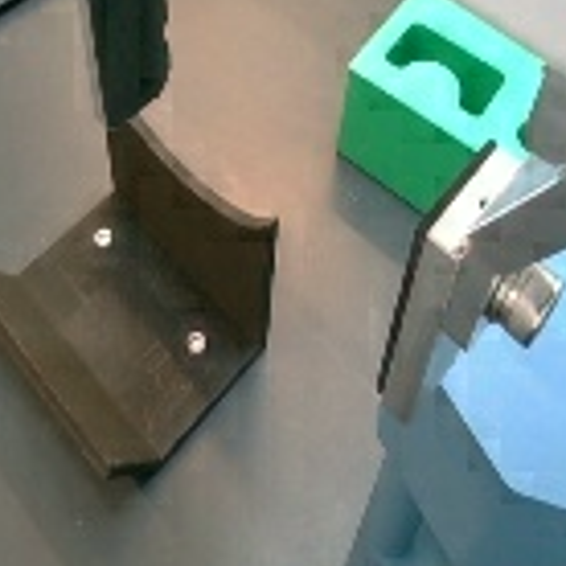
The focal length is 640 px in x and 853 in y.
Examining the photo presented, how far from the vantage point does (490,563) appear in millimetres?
171

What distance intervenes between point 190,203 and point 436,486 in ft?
0.60

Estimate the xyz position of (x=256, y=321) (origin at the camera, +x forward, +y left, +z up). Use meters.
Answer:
(0.327, 0.014, -0.015)

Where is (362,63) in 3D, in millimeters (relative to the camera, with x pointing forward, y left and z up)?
(385, -46, 95)

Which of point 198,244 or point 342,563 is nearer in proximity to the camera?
point 342,563

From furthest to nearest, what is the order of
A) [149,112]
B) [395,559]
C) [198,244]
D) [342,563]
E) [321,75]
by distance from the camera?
1. [321,75]
2. [149,112]
3. [198,244]
4. [342,563]
5. [395,559]

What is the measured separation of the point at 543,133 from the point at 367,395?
9.51 inches

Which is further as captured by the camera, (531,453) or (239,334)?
(239,334)

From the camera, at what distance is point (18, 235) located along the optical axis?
36.4cm

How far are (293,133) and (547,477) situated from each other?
0.30 metres

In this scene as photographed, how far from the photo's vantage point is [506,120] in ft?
1.21

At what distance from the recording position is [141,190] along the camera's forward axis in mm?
351

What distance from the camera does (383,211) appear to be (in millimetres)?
399

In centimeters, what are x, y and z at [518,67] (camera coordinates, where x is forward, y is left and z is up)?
(39.2, -13.6, 9.4)

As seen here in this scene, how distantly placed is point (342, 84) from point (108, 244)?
0.19m

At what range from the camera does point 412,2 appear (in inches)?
16.39

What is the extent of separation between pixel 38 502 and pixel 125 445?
4.9cm

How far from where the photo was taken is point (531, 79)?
38.8 cm

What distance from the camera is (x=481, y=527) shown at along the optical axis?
0.16 metres

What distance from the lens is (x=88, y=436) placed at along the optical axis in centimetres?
26.8

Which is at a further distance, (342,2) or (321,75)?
(342,2)

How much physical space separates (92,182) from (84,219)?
30mm

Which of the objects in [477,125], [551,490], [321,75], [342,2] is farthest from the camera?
[342,2]
